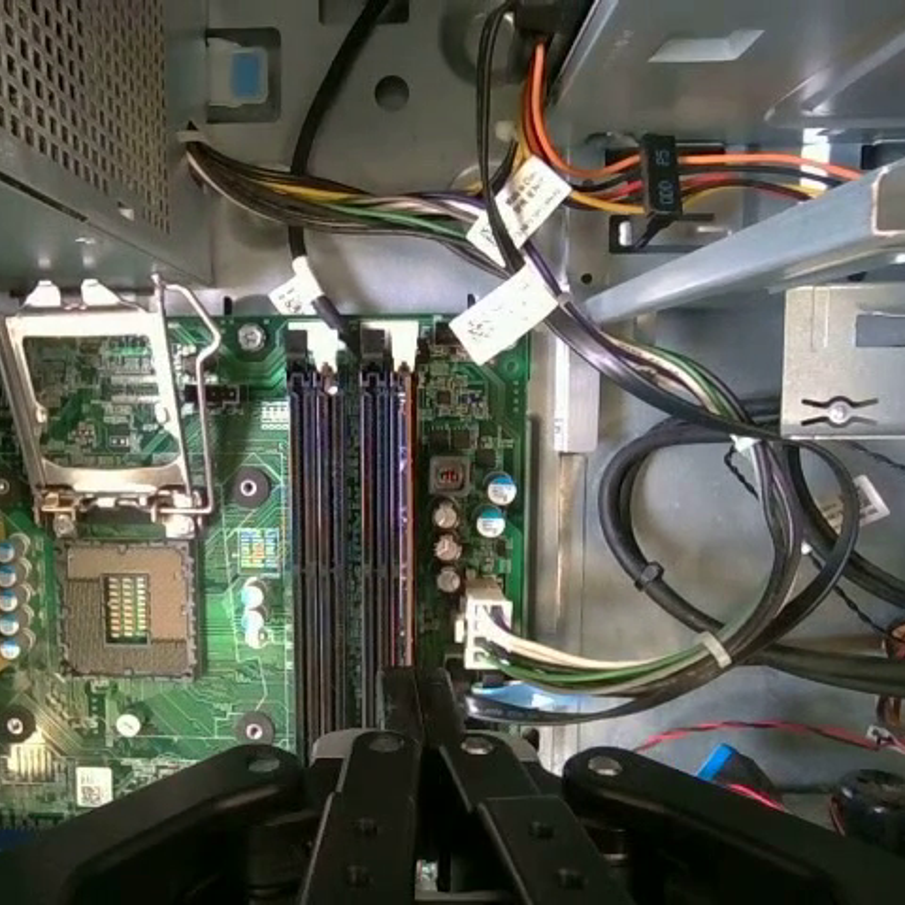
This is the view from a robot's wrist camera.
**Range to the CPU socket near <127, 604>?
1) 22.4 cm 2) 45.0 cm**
1)

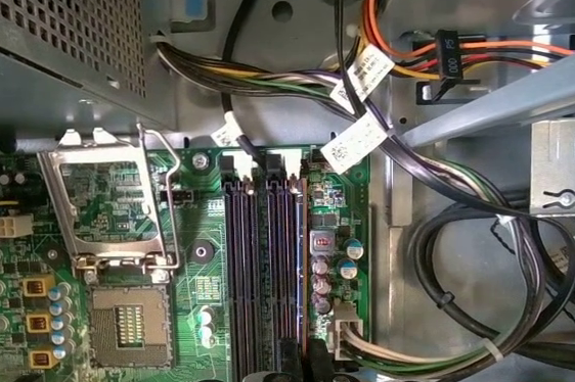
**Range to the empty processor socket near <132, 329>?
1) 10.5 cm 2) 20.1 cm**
2)

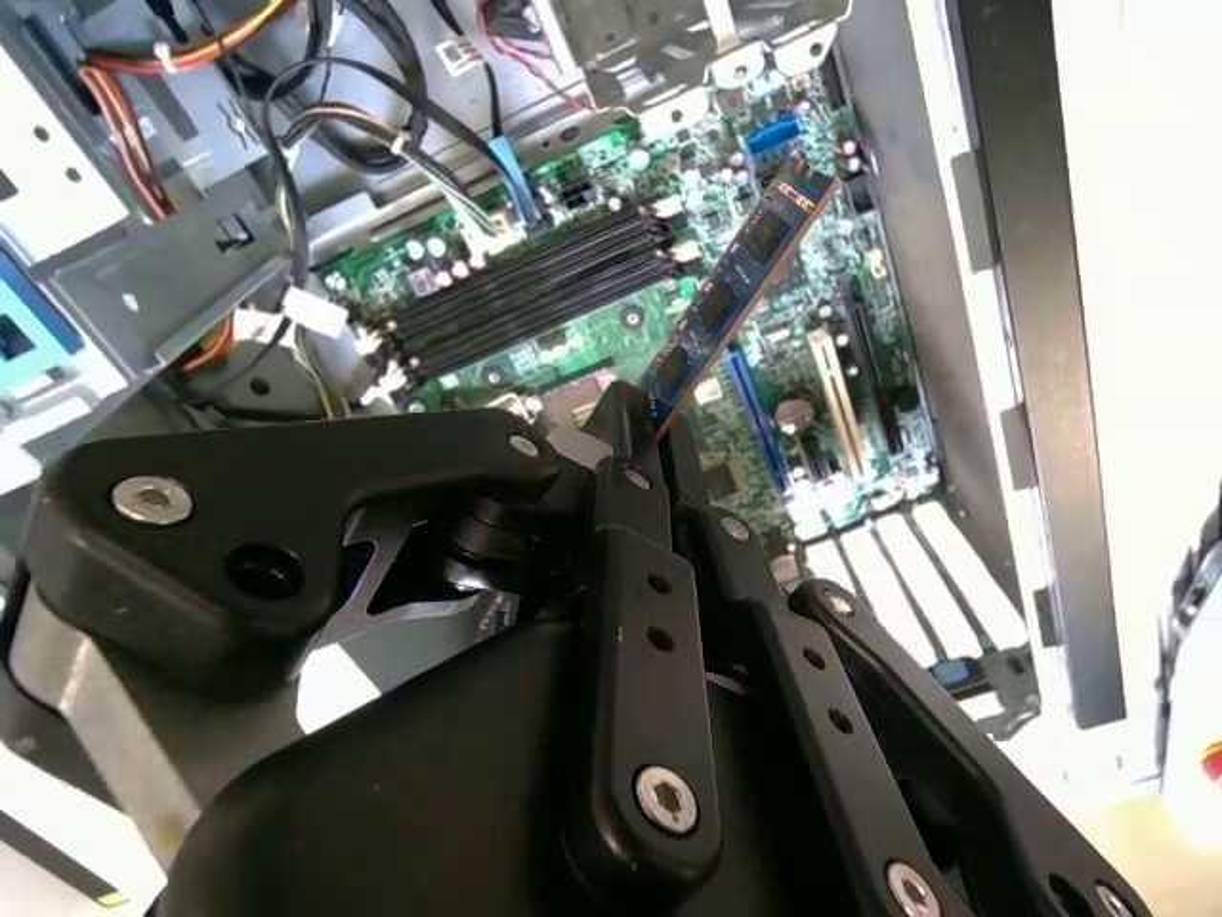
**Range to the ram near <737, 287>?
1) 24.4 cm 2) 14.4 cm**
2)

